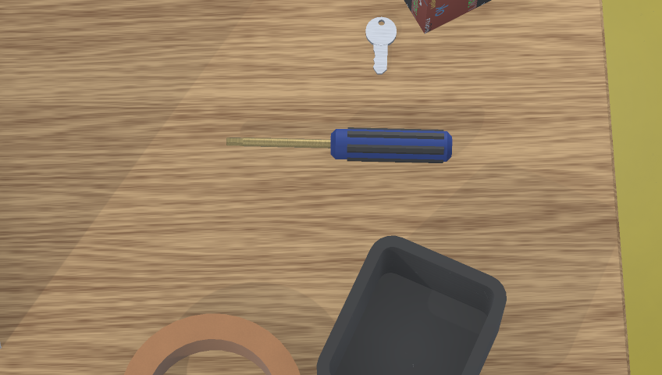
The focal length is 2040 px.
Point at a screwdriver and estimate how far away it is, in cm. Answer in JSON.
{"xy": [370, 144], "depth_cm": 122.1}
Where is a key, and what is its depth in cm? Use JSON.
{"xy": [380, 41], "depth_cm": 126.1}
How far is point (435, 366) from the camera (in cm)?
119.0
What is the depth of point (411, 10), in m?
1.267
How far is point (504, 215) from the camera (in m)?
1.225
